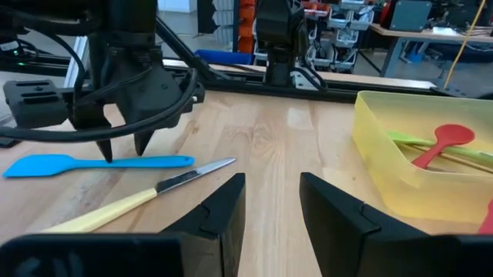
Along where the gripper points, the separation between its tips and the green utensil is 19.7cm.
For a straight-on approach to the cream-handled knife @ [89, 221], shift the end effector 15.2cm left and 9.1cm down.
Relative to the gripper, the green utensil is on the right.
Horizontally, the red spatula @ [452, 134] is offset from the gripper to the right.
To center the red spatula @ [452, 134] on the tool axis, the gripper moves 27.8cm right and 6.0cm down.
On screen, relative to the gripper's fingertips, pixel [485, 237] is lower.
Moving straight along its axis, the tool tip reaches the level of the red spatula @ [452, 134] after 23.3cm.
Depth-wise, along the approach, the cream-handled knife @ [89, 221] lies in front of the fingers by 8.3cm.
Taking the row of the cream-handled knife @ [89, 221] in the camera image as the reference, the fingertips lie above it.
